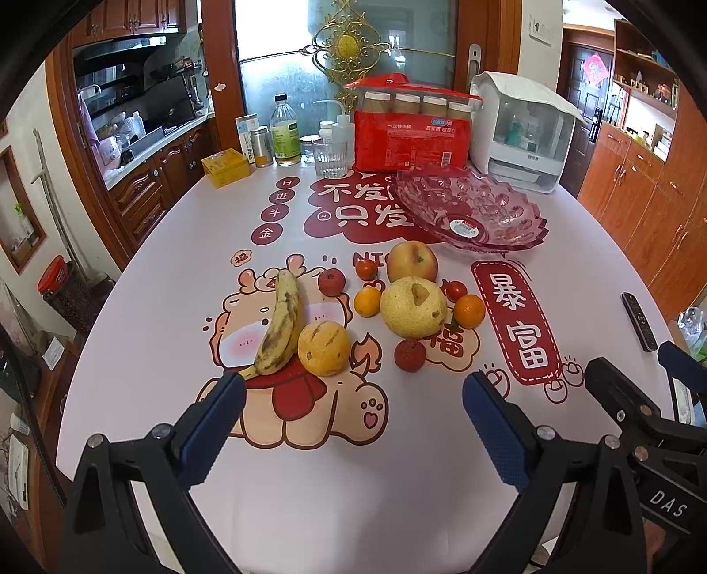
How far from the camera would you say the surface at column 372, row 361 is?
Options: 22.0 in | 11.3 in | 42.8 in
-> 11.3 in
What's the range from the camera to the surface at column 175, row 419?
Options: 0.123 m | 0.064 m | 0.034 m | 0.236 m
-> 0.236 m
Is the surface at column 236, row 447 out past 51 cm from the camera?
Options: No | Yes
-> No
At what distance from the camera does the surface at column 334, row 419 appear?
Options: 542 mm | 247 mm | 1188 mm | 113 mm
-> 247 mm
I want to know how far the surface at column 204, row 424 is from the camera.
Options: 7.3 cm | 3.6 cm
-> 7.3 cm
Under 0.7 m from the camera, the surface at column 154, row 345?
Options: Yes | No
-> Yes
